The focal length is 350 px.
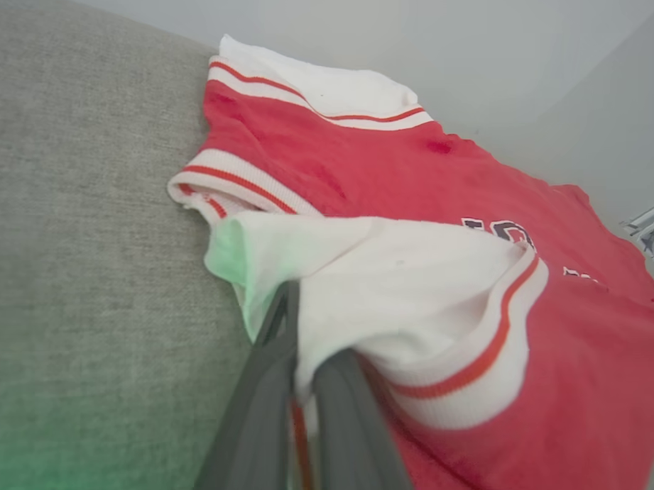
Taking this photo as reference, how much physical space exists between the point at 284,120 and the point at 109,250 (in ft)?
0.45

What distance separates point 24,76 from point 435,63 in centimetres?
43.1

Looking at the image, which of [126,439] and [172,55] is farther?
[172,55]

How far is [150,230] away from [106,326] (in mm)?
36

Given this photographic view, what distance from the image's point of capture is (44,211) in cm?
10.4

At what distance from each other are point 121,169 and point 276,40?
1.006 feet

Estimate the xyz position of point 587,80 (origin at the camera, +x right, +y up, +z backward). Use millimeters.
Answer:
(386, 244, -511)

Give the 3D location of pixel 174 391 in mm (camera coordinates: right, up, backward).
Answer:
(-41, -40, -92)

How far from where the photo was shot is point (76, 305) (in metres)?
0.09

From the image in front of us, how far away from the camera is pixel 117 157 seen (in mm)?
130

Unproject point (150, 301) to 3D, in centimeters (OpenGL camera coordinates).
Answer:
(-5.4, -1.7, -10.3)

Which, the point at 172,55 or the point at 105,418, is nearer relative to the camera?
the point at 105,418

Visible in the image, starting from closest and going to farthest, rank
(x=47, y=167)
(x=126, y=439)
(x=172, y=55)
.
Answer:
(x=126, y=439) → (x=47, y=167) → (x=172, y=55)

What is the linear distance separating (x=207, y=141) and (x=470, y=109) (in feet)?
1.52

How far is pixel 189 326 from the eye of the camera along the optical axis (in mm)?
104

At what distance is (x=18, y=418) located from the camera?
7.5 centimetres

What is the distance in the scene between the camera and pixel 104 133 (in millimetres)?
134

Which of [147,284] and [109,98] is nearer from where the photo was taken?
[147,284]

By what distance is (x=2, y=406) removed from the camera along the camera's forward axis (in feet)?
0.24

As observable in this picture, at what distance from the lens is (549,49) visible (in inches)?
17.85

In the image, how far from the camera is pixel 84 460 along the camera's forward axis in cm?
7.6

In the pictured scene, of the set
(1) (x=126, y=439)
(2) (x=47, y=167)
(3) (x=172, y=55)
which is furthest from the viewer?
(3) (x=172, y=55)

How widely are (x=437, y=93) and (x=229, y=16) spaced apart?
286mm
